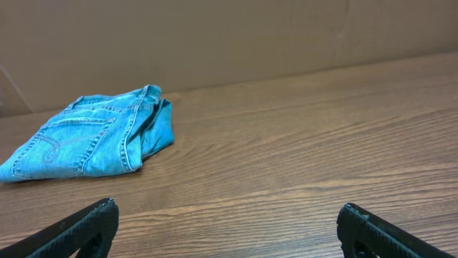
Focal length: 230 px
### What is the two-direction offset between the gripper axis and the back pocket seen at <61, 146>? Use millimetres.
273 mm to the left and 117 mm down.

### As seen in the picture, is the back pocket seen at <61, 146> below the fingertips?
No.

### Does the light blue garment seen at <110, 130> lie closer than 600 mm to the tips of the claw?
Yes.

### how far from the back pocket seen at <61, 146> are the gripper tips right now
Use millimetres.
Approximately 389 mm.

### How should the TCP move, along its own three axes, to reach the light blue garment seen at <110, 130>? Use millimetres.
204 mm to the left, 103 mm down and 283 mm forward.

